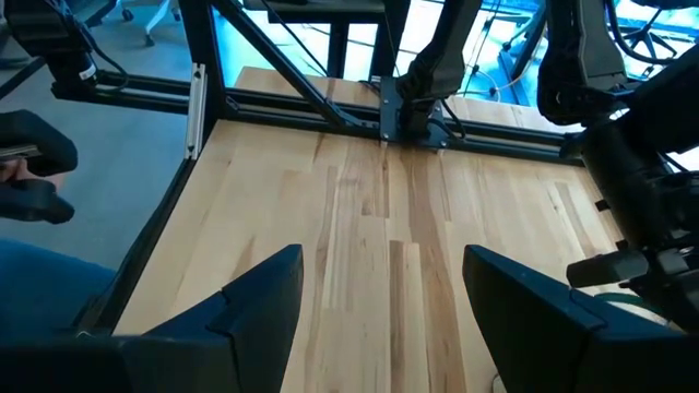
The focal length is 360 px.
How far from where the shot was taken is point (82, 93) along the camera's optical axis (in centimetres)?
62.8

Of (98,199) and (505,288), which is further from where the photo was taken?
(98,199)

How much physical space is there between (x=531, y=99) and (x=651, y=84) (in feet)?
8.022

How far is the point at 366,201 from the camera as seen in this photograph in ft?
1.853

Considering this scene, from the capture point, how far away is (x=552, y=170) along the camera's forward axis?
672 mm

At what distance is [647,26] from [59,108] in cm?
437.3

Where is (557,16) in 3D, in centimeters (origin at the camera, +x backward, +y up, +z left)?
(-34.9, 17.9, -20.0)

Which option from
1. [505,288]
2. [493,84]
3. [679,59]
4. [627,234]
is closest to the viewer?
[505,288]

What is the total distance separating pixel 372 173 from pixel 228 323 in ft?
1.812

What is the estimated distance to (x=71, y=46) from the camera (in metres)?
0.568

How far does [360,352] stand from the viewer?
1.355 feet

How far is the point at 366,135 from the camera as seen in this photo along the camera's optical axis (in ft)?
2.166

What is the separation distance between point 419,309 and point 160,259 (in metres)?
0.342

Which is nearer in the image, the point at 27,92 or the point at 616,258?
the point at 616,258

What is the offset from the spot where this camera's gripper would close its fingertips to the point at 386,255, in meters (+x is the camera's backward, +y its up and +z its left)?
(-0.395, -0.065, -0.032)

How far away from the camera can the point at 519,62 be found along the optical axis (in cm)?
255.7

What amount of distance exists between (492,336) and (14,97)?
262.4cm

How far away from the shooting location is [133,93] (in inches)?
25.60

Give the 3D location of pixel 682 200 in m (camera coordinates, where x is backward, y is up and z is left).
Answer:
(-0.278, -0.003, -0.258)

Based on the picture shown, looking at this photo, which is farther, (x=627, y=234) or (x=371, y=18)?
(x=371, y=18)

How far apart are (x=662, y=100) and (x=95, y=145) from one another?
209.2 cm

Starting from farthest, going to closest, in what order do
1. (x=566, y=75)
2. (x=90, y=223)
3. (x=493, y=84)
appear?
(x=493, y=84) → (x=90, y=223) → (x=566, y=75)

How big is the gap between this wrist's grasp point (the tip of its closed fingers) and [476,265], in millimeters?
25

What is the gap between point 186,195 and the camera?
1.725 feet

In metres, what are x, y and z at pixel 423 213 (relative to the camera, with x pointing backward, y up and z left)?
(-0.563, -0.026, -0.106)

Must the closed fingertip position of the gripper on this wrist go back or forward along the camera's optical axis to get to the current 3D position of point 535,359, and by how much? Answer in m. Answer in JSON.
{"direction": "back", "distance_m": 0.037}

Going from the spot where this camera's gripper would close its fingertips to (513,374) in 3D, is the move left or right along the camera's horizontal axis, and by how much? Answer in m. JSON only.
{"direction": "right", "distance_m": 0.026}
